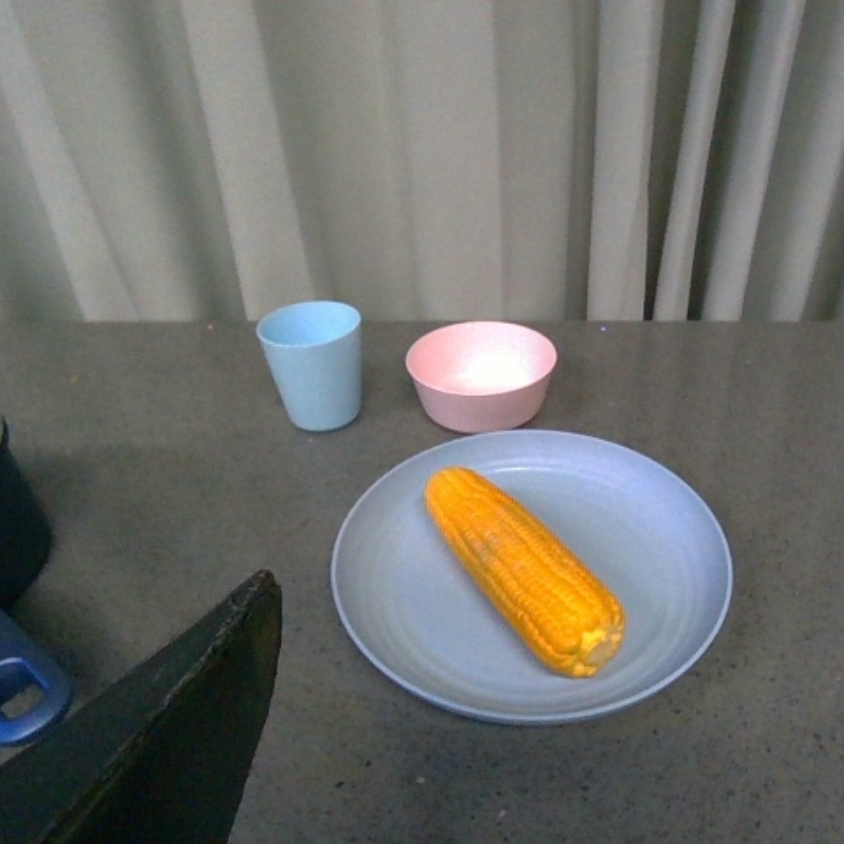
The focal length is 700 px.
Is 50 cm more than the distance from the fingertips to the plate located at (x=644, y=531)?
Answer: Yes.
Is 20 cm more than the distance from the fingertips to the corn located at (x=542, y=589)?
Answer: No.
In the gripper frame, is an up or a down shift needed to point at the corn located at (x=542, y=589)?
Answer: Down.
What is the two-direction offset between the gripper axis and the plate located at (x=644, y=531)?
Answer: Right 7.6 cm, down 20.9 cm.
